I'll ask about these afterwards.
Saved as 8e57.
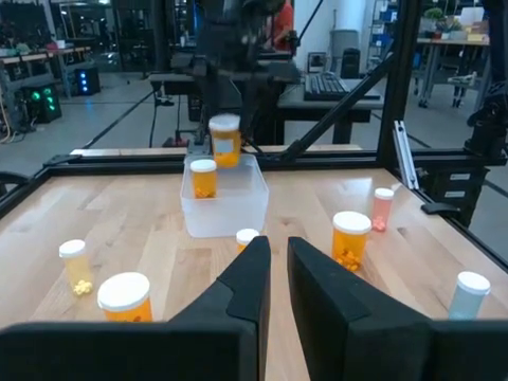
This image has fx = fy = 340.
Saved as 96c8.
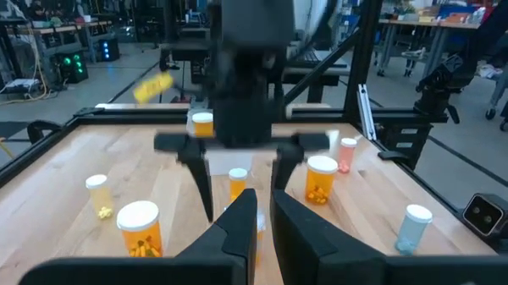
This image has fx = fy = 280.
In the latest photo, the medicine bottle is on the left.
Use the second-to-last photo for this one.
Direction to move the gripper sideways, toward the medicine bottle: right.
